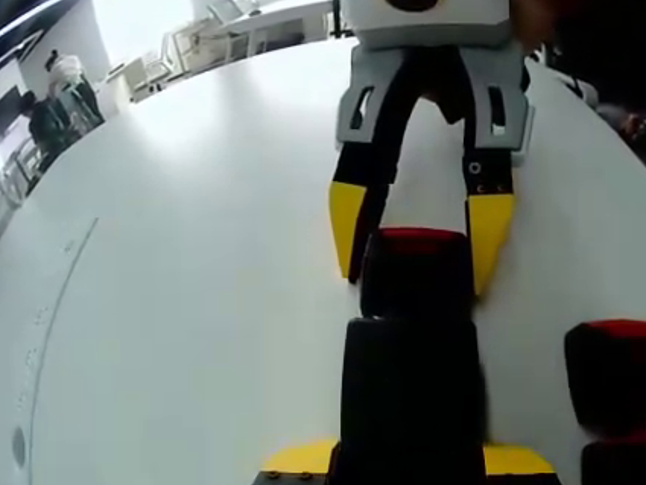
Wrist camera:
[INFO] farther from lens, the spot at x=181, y=202 or the spot at x=589, y=446: the spot at x=181, y=202
[INFO] sensor-to-spot at x=285, y=120 distance: 0.307 m
[INFO] the spot at x=316, y=400 ↔ the spot at x=193, y=327 distance: 0.086 m
[INFO] the spot at x=316, y=400/the spot at x=193, y=327 farther from lens: the spot at x=193, y=327
[INFO] camera-to-spot at x=202, y=222 distance: 0.230 m
[INFO] camera-to-spot at x=184, y=57 distance: 3.255 m
